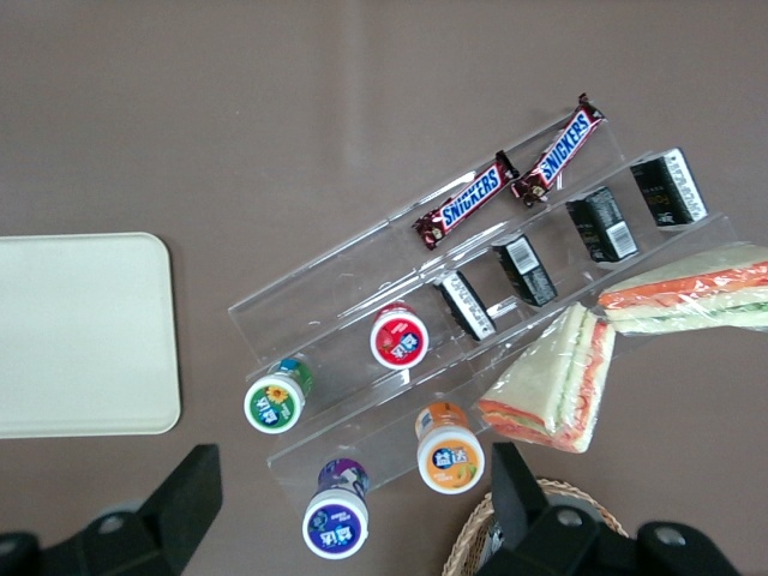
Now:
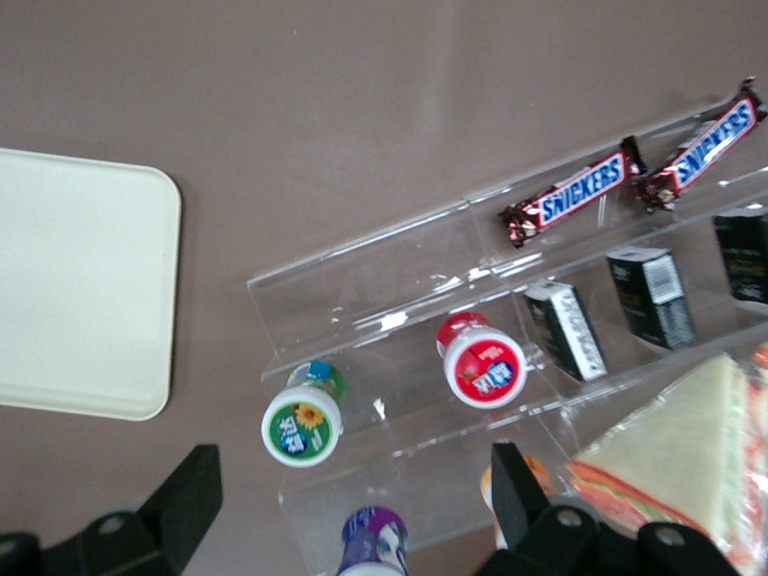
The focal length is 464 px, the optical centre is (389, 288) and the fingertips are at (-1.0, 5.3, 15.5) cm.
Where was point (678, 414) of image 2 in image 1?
[540, 351]
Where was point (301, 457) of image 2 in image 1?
[276, 426]
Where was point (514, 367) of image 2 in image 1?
[418, 336]
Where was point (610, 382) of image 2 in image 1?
[499, 337]
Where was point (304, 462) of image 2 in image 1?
[279, 429]
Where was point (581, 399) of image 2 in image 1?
[480, 353]
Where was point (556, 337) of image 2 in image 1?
[454, 311]
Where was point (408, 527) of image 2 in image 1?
[368, 472]
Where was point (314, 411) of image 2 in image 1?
[280, 390]
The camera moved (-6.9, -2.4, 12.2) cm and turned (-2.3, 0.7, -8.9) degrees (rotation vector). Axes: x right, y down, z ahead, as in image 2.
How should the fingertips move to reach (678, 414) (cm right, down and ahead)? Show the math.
Match in image 1: (540, 351)
Lens distortion: small
Without the rotation = (540, 351) rotated by (2.3, -0.7, 8.9) degrees = (523, 354)
Shift in x = 523 − 678 = -155 px
Pixels from centre = 523 − 389 = 134 px
Depth = (focal length × move right − pixels from centre × move ahead) ÷ shift = (464 × (-6.9) − 134 × 12.2) ÷ (-155) = (-3201.6 − 1634.8) ÷ (-155) = -4836.4 ÷ (-155) = 31.2 cm
Right of the camera ≈ 19.7 cm
Down from the camera ≈ 8.6 cm
Offset = (right, down, depth) − fingertips = (19.7, 8.6, 31.2) − (-1.0, 5.3, 15.5) = (20.7, 3.3, 15.7) cm
If I closed now, would that point be between the fingertips? no
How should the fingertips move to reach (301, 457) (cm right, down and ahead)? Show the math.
Match in image 1: (276, 426)
Lens distortion: small
Without the rotation = (276, 426) rotated by (2.3, -0.7, 8.9) degrees = (253, 387)
Shift in y = 387 − 457 = -70 px
Pixels from centre = 387 − 288 = 99 px
Depth = (focal length × move down − pixels from centre × move ahead) ÷ shift = (464 × (-2.4) − 99 × 12.2) ÷ (-70) = (-1113.6 − 1207.8) ÷ (-70) = -2321.4 ÷ (-70) = 33.2 cm
Right of the camera = (x − centre x) × depth ÷ focal length = (301 − 389) × 33.2 ÷ 464 = -6.3 cm
Down from the camera = (y − centre y) × depth ÷ focal length = (457 − 288) × 33.2 ÷ 464 = 12.1 cm
Offset = (right, down, depth) − fingertips = (-6.3, 12.1, 33.2) − (-1.0, 5.3, 15.5) = (-5.3, 6.8, 17.7) cm
If I closed now, would that point be between the fingertips? no
